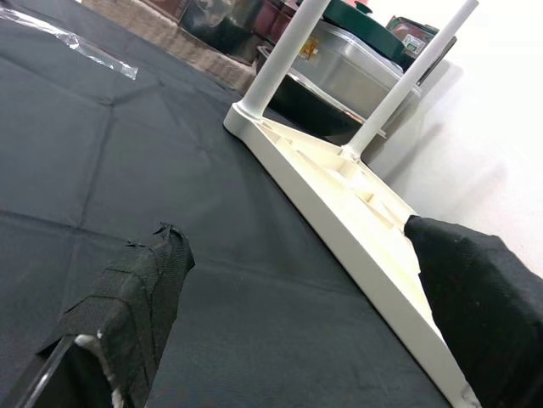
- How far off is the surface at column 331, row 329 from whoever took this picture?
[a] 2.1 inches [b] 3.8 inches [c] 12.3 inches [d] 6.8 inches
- c
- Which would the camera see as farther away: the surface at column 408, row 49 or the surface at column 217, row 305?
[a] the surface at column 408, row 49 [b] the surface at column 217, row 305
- a
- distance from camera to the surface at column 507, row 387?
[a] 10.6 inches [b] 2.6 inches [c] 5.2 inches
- b
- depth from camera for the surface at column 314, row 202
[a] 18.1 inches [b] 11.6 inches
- a
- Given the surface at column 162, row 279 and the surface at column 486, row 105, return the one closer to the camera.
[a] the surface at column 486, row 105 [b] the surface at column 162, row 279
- b
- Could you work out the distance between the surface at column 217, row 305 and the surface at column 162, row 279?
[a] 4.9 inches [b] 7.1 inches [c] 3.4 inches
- b
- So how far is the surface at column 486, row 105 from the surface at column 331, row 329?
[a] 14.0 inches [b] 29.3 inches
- b
